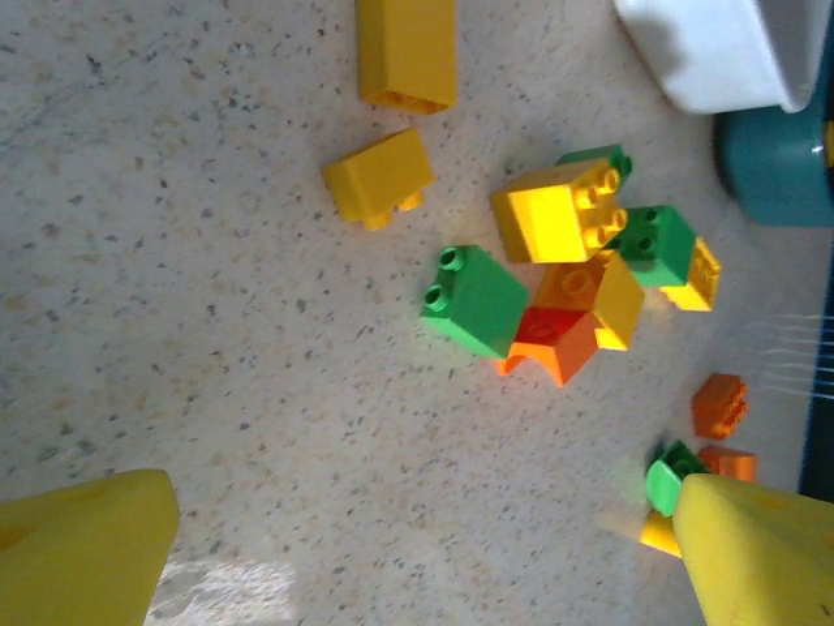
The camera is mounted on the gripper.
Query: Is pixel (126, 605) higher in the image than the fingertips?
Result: Nope
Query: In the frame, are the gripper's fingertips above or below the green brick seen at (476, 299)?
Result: Below
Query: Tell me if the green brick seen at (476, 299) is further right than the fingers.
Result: Yep
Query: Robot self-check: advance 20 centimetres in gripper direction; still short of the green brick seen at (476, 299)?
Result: Nope
